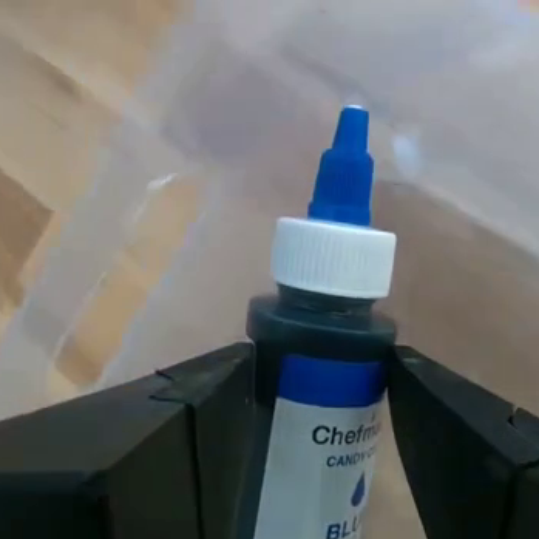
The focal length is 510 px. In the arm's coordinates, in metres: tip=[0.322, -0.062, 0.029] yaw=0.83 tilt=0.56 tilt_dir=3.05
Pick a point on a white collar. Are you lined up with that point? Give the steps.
White collar: at (334, 260)
Going straight down, the gripper lands at: (329, 364)
Gap right in the picture ≈ 0.005 m
Gap up in the picture ≈ 0.021 m
Picture right, in the arm's axes = (cos(yaw), sin(yaw)) = (cos(0.83), sin(0.83)) = (0.675, 0.738)
Picture up, in the arm's axes = (-sin(yaw), cos(yaw)) = (-0.738, 0.675)
Move = gap right * picture right + gap up * picture up = 0.005 * (0.675, 0.738) + 0.021 * (-0.738, 0.675) = (-0.012, 0.018) m
New position = tip + move = (0.322, -0.062) + (-0.012, 0.018) = (0.310, -0.044) m
Length of the move = sqrt((-0.012)^2 + 0.018^2) = 0.022 m
Lined up (within 0.02 m)? 0.022 >= 0.02, so no
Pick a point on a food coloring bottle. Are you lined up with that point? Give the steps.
Food coloring bottle: at (326, 385)
Going straight down, the gripper lands at: (329, 364)
Gap right in the picture ≈ 0.003 m
Gap up in the picture ≈ -0.003 m
Picture right, in the arm's axes = (cos(yaw), sin(yaw)) = (cos(0.83), sin(0.83)) = (0.675, 0.738)
Picture up, in the arm's axes = (-sin(yaw), cos(yaw)) = (-0.738, 0.675)
Move = gap right * picture right + gap up * picture up = 0.003 * (0.675, 0.738) + (-0.003) * (-0.738, 0.675) = (0.004, 0.000) m
New position = tip + move = (0.322, -0.062) + (0.004, 0.000) = (0.326, -0.062) m
Length of the move = sqrt(0.004^2 + 0.000^2) = 0.004 m
Lined up (within 0.02 m)? 0.004 < 0.02, so yes
